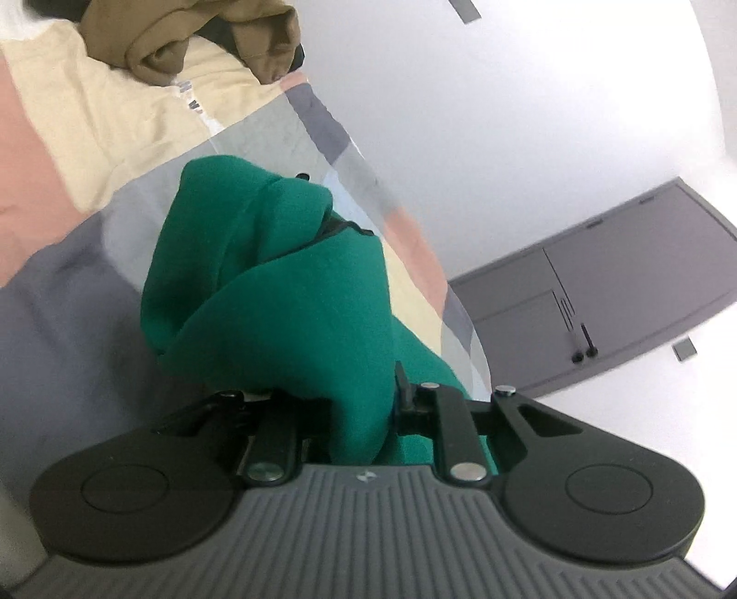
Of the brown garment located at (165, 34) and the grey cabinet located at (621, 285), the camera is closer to the brown garment.
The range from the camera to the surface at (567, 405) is 120.7 centimetres.
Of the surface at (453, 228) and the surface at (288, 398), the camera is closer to the surface at (288, 398).
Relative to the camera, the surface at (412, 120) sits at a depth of 153.7 centimetres.
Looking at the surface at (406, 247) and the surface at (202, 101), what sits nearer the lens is the surface at (202, 101).
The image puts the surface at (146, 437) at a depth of 6.3 centimetres.
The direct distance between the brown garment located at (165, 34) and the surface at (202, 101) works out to 14.8 centimetres.
